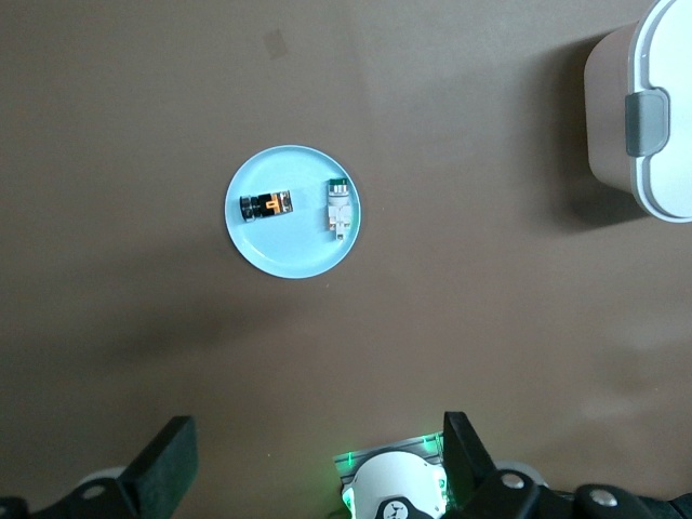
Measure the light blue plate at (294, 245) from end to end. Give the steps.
Actual span ≈ 18.6 cm
Endpoints: (244, 163), (341, 260)
Span in pixels = sqrt((341 - 244)^2 + (260 - 163)^2) = 137 px
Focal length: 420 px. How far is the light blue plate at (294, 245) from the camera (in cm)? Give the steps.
Depth = focal length * actual span / span in pixels = 420 * 18.6 / 137 = 57.0 cm
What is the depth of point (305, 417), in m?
0.70
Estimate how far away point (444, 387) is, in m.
0.69
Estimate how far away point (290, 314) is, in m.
0.64
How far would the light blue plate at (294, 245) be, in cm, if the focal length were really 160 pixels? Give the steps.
Depth = focal length * actual span / span in pixels = 160 * 18.6 / 137 = 21.7 cm
